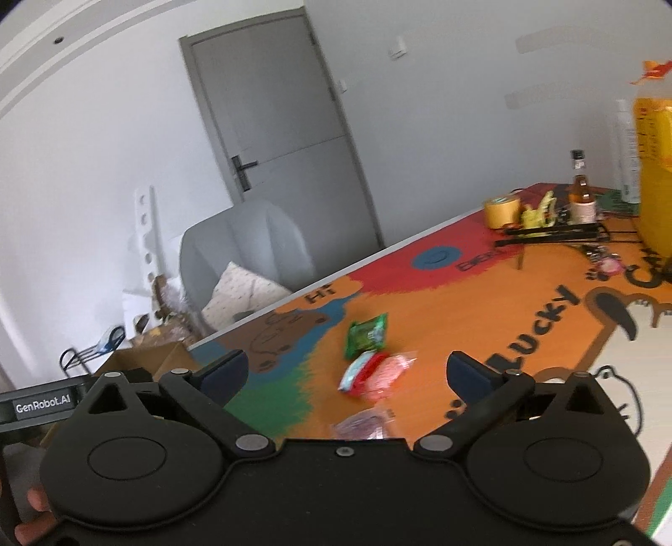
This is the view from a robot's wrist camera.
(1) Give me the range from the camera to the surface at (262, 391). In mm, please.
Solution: about 366 mm
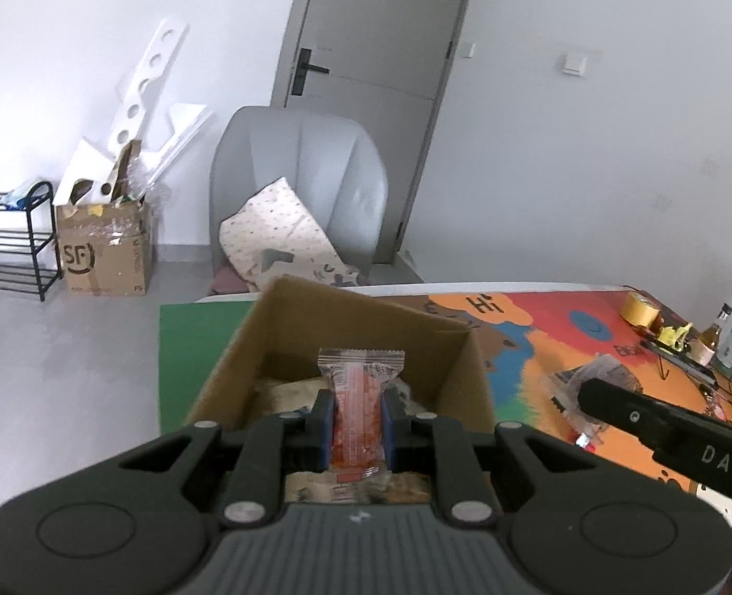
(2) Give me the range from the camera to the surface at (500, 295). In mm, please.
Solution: about 594 mm
